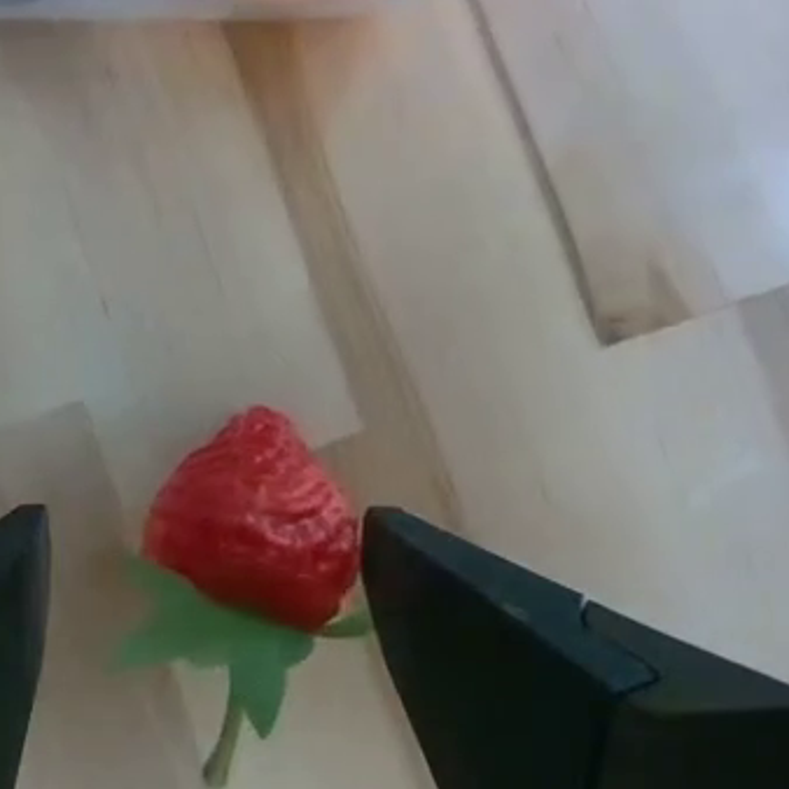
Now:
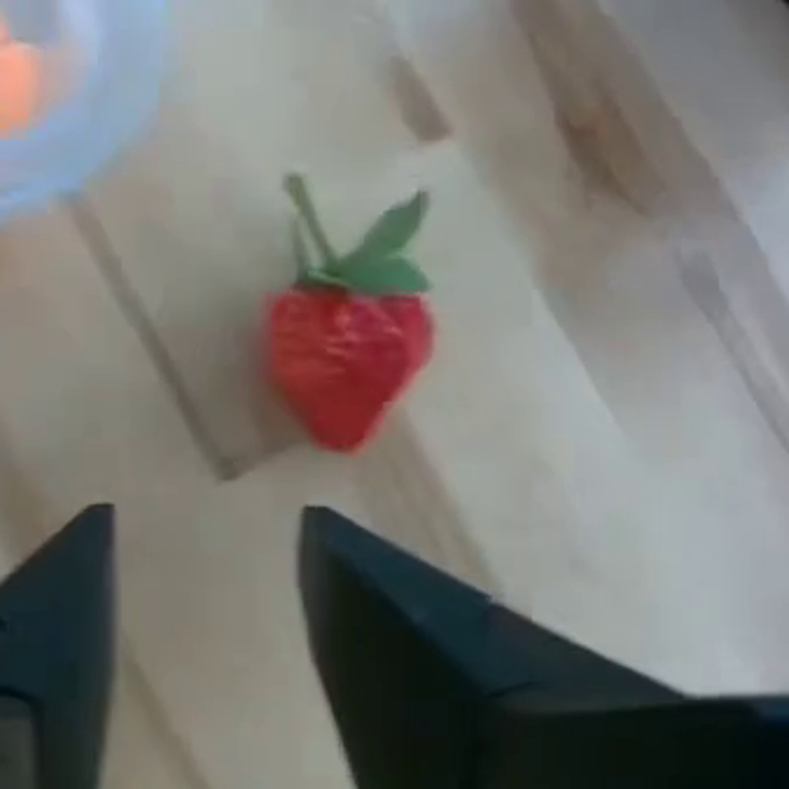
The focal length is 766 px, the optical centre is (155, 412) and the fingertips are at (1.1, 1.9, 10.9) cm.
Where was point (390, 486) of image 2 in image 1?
out of view
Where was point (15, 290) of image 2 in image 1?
[390, 81]
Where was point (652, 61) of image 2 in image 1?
out of view
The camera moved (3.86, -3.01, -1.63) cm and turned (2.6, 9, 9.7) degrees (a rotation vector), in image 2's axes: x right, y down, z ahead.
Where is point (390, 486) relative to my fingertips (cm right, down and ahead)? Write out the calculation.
Match in image 1: out of view, so can't triangulate
Estimated depth ≈ 16.2 cm
Right of the camera = (x − centre x) × depth ÷ focal length = (390 − 155) × 16.2 ÷ 766 = 5.0 cm
Down from the camera = (y − centre y) × depth ÷ focal length = (486 − 412) × 16.2 ÷ 766 = 1.6 cm
From the fingertips = (right, down, depth) − fingertips = (5.0, 1.6, 16.2) − (1.1, 1.9, 10.9) = (3.9, -0.3, 5.3) cm
Is that point where the fingertips would close? no
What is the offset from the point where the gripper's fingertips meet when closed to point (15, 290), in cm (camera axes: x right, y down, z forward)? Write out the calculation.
Match in image 1: (390, 81)
Lens distortion: small
Without the rotation = (390, 81) rotated by (-2.6, -9, -9.7) degrees = (208, 107)
Parallax in x = 208 − 15 = 193 px
Pixels from centre = 208 − 155 = 53 px
Depth = (focal length × move right − pixels from centre × move ahead) ÷ parallax = (766 × 3.86 − 53 × (-1.63)) ÷ 193 = (2956.76 − (-86.39)) ÷ 193 = 3043.15 ÷ 193 = 15.8 cm
Right of the camera = (x − centre x) × depth ÷ focal length = (15 − 155) × 15.8 ÷ 766 = -2.9 cm
Down from the camera = (y − centre y) × depth ÷ focal length = (290 − 412) × 15.8 ÷ 766 = -2.5 cm
From the fingertips = (right, down, depth) − fingertips = (-2.9, -2.5, 15.8) − (1.1, 1.9, 10.9) = (-4.0, -4.4, 4.9) cm
Is that point where the fingertips would close? no
